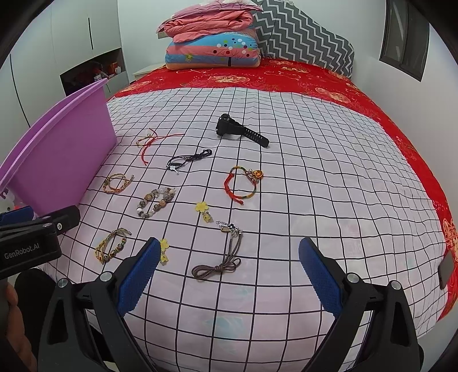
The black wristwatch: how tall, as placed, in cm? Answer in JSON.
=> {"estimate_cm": 4.3}
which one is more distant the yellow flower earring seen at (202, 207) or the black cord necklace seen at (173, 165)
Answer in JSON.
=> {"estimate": "black cord necklace"}
